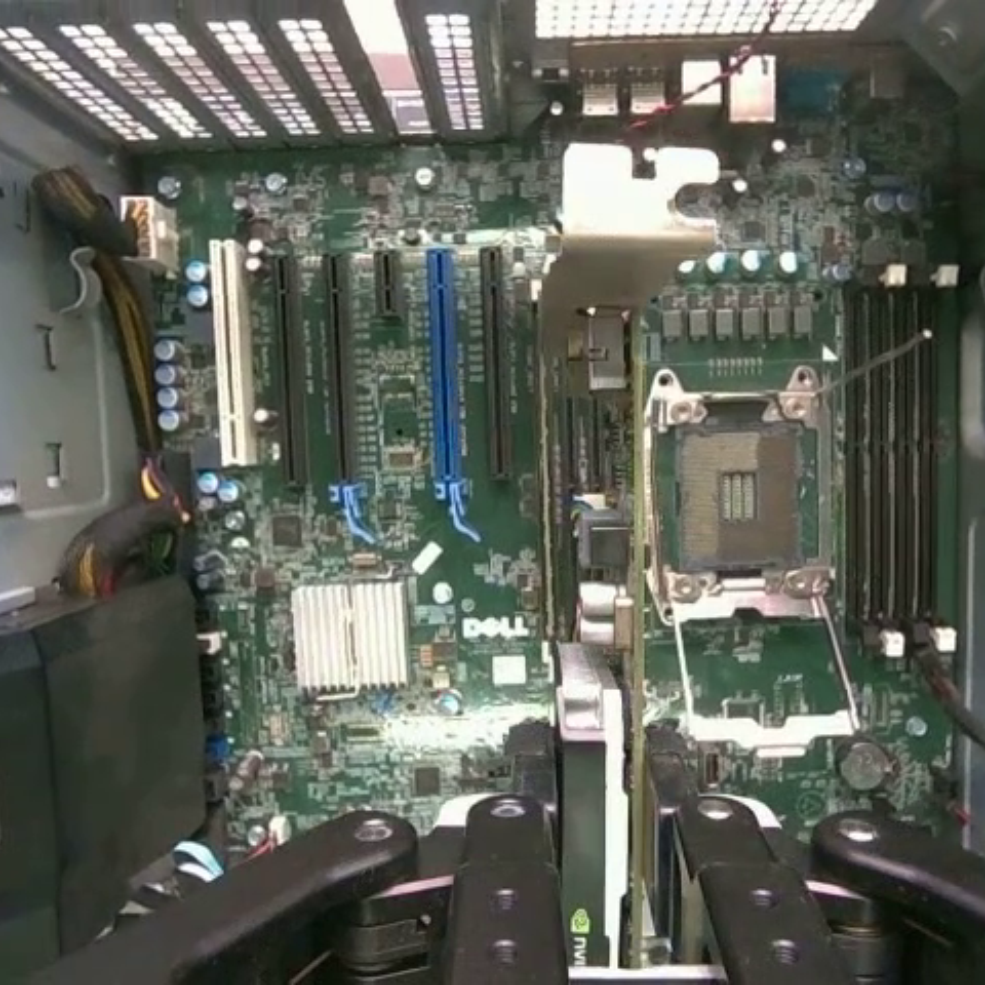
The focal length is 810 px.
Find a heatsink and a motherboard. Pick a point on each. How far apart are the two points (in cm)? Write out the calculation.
Heatsink: pixel (349, 624), depth ≈ 32.2 cm
Motherboard: pixel (425, 503), depth ≈ 32.5 cm
Difference in the image plane ≈ 5.7 cm
Depth difference = 32.5 − 32.2 = 0.3 cm
Total distance = √(difference in the image plane² + depth difference²) = √(5.7² + 0.3²) = 5.7 cm
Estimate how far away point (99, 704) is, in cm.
23.7
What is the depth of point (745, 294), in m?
0.321
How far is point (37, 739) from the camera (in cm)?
21.1
